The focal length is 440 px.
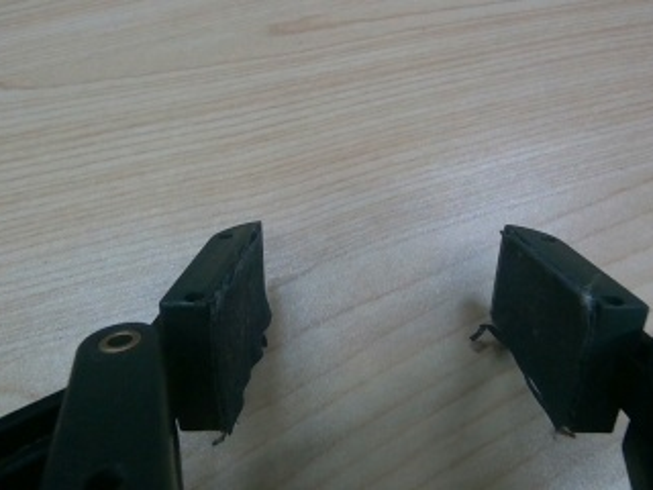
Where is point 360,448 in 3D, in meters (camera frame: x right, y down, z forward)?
(0.007, 0.043, 0.093)

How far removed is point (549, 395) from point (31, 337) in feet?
0.367

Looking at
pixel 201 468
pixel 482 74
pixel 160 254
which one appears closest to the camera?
pixel 201 468

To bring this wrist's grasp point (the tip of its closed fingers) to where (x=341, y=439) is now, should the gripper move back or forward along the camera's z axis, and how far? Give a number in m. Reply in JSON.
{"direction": "back", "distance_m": 0.020}

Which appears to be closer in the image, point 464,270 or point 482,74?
point 464,270

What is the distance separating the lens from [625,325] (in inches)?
2.43

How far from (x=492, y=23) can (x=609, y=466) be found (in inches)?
5.59

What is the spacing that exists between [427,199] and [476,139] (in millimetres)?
27

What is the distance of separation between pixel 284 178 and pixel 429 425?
0.074 metres

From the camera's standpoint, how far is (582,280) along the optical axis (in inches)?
2.63

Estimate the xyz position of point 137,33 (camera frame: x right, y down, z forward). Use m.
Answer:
(-0.066, -0.074, 0.157)

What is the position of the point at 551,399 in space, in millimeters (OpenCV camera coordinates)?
(37, 26, 72)

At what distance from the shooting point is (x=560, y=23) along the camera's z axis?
0.511 feet

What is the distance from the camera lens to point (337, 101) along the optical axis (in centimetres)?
14.0

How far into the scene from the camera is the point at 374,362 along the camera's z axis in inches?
3.97

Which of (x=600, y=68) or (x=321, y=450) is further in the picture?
(x=600, y=68)

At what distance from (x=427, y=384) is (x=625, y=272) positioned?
2.36 inches

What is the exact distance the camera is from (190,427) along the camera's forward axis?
0.068 m

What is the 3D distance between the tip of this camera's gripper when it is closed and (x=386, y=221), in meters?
0.015

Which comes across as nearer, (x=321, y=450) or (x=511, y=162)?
(x=321, y=450)

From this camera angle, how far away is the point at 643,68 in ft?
0.473

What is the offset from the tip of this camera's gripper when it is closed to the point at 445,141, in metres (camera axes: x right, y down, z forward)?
(0.022, -0.038, 0.018)

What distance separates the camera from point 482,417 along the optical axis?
0.095m

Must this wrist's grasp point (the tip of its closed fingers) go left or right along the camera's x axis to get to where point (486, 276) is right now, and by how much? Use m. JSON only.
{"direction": "right", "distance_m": 0.027}

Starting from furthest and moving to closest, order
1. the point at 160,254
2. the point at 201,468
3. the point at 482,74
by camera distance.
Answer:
the point at 482,74
the point at 160,254
the point at 201,468

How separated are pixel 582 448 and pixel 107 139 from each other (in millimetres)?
147

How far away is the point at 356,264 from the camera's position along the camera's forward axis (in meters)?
0.113
